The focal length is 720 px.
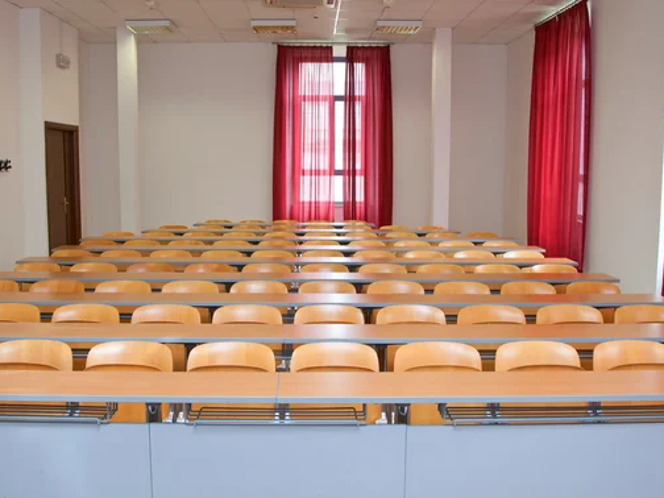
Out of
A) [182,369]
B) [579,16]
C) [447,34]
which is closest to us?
[182,369]

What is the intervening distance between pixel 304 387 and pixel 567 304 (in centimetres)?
254

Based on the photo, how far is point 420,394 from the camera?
2.75 metres

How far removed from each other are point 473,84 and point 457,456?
10.5 meters

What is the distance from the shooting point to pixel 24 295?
506 centimetres

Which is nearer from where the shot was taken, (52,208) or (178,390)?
(178,390)

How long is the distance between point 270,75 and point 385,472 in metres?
10.5

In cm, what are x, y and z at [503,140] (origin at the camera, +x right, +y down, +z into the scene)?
(294, -186, 1243)

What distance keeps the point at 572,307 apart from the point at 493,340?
112cm

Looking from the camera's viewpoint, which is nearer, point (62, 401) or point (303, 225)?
point (62, 401)

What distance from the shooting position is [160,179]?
1236cm

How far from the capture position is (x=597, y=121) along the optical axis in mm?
8630

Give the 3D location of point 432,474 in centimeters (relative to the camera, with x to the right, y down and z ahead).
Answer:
(37, 83, 267)

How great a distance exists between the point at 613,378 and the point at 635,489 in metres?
0.46

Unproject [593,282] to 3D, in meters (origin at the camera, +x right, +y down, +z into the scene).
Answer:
(2.08, 0.27, 5.82)

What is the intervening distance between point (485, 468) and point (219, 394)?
103 cm

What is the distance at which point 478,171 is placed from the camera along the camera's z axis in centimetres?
1249

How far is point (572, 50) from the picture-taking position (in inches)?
363

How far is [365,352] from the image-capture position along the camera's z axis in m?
3.46

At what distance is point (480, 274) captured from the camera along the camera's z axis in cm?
594

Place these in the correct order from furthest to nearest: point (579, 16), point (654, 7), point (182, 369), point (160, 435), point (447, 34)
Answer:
point (447, 34)
point (579, 16)
point (654, 7)
point (182, 369)
point (160, 435)

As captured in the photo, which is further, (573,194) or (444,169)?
(444,169)

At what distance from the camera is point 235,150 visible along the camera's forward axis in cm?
1238
